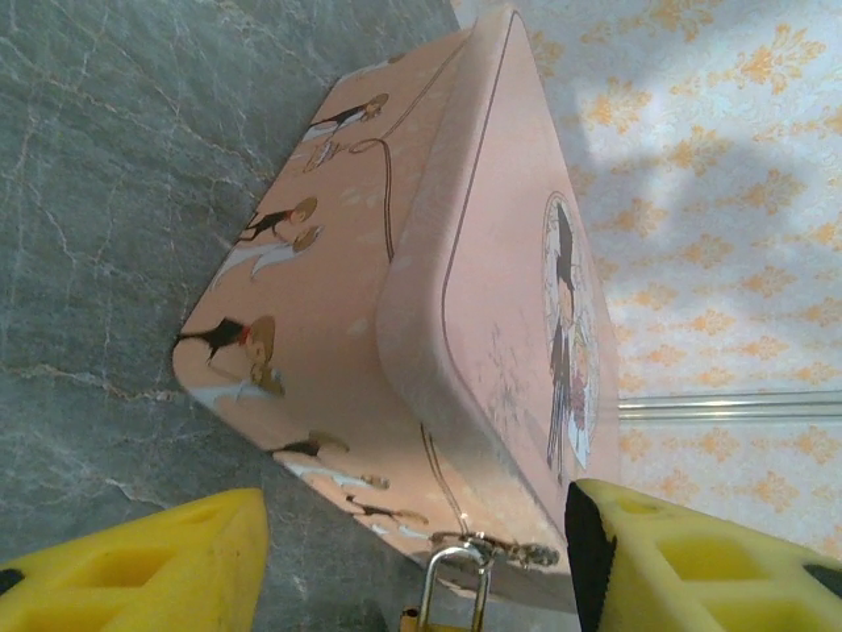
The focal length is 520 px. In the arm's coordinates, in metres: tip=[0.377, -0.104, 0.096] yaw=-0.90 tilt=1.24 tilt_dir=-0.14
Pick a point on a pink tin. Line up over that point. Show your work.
Pink tin: pixel (399, 328)
Going straight down, the gripper lands at: (121, 494)
Gap right in the picture ≈ 0.005 m
Gap up in the picture ≈ 0.035 m
Picture right, in the arm's axes = (cos(yaw), sin(yaw)) = (cos(-0.90), sin(-0.90)) = (0.622, -0.783)
Picture up, in the arm's axes = (-sin(yaw), cos(yaw)) = (0.783, 0.622)
Move = gap right × picture right + gap up × picture up = 0.005 × (0.622, -0.783) + 0.035 × (0.783, 0.622) = (0.031, 0.018) m
Target = tip + move = (0.377, -0.104) + (0.031, 0.018) = (0.408, -0.086) m
Length of the move = √(0.031² + 0.018²) = 0.036 m
Lined up to begin with (within 0.02 m)? 0.036 ≥ 0.02, so no
